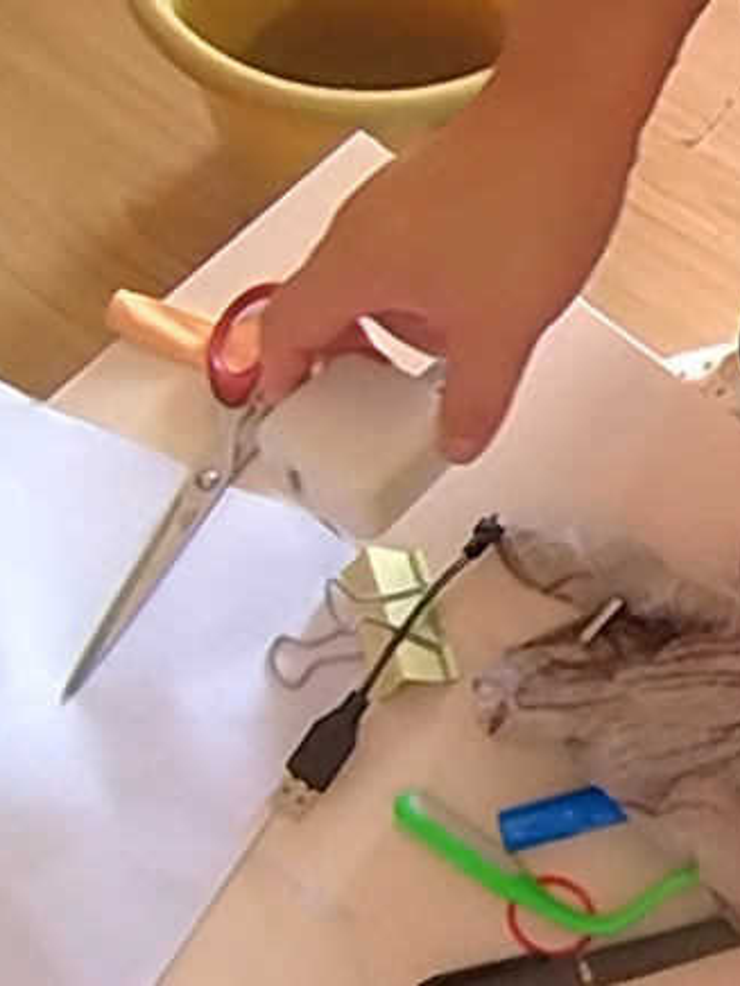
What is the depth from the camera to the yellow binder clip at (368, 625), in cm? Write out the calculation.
Edges: (265, 660), (455, 660)
Actual size parallel to the image plane ≈ 6.6 cm
Apparent size = 455 - 265 = 190 px
Focal length ≈ 1300 px
Depth = focal length × actual size / apparent size = 1300 × 6.6 / 190 = 45.2 cm
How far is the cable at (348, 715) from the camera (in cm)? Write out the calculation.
Edges: (485, 517), (281, 811)
Actual size parallel to the image plane ≈ 12.5 cm
Apparent size = √((485 - 281)² + (811 - 517)²) = 358 px
Depth = focal length × actual size / apparent size = 1300 × 12.5 / 358 = 45.4 cm
